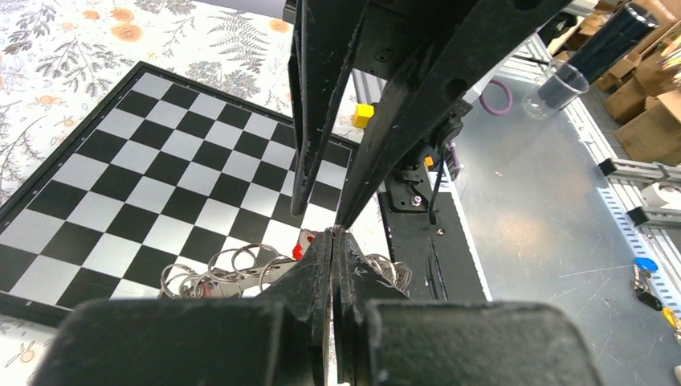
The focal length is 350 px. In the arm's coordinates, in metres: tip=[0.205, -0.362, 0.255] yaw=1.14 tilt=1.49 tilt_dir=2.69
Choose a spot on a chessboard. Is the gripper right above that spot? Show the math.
Chessboard: at (161, 188)
Where the gripper would land: (272, 346)
Offset right in the image ≈ -0.136 m
Offset up in the image ≈ 0.145 m
Image right, in the arm's axes = (cos(yaw), sin(yaw)) = (cos(1.14), sin(1.14)) = (0.418, 0.909)
Image up, in the arm's axes = (-sin(yaw), cos(yaw)) = (-0.909, 0.418)
Move = offset right × image right + offset up × image up = -0.136 × (0.418, 0.909) + 0.145 × (-0.909, 0.418) = (-0.189, -0.063) m
New position = tip + move = (0.205, -0.362) + (-0.189, -0.063) = (0.016, -0.425) m
Length of the move = √((-0.189)² + (-0.063)²) = 0.199 m
Lined up (within 0.02 m)? 0.199 ≥ 0.02, so no
